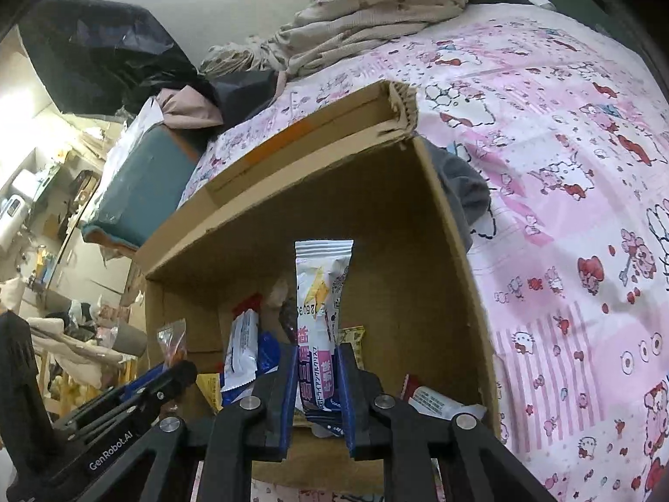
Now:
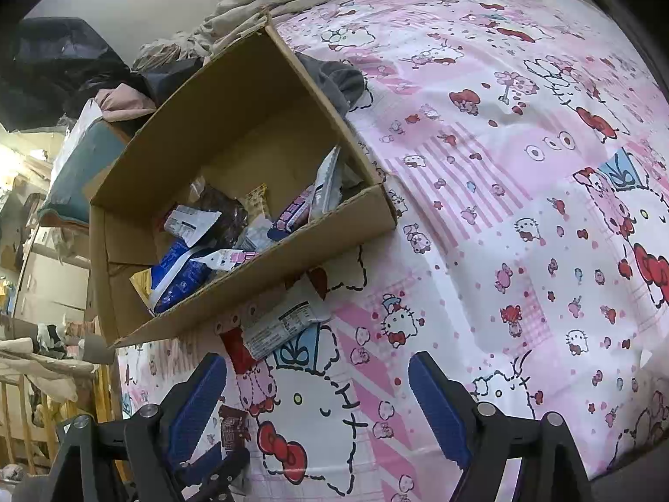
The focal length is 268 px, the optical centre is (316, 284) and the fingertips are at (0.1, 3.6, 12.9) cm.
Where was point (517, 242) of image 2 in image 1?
[574, 457]
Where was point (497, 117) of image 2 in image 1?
[611, 302]
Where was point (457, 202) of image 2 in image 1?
[546, 409]
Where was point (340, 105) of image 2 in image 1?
[465, 237]
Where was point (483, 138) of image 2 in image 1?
[592, 330]
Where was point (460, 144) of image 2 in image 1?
[570, 333]
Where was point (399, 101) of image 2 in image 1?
[525, 250]
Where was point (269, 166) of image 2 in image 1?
[369, 303]
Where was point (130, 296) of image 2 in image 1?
[195, 397]
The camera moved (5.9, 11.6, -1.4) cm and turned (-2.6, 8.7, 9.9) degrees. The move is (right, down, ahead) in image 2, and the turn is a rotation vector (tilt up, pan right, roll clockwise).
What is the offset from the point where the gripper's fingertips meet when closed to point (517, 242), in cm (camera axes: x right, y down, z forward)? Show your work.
Match in image 1: (574, 457)
Lens distortion: too large to triangulate
Estimated depth ≈ 13.8 cm
Right of the camera ≈ 13.2 cm
Down from the camera ≈ -2.7 cm
From the fingertips = (right, down, depth) − fingertips = (13.2, -2.7, 13.8) − (0.1, 3.6, 12.9) = (13.1, -6.3, 0.9) cm
Would the fingertips close on that exact spot? no
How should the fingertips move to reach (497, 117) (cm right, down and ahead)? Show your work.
Match in image 1: (611, 302)
Lens distortion: too large to triangulate
Estimated depth ≈ 15.7 cm
Right of the camera ≈ 15.7 cm
Down from the camera ≈ -14.5 cm
From the fingertips = (right, down, depth) − fingertips = (15.7, -14.5, 15.7) − (0.1, 3.6, 12.9) = (15.6, -18.1, 2.8) cm
Would the fingertips close on that exact spot? no
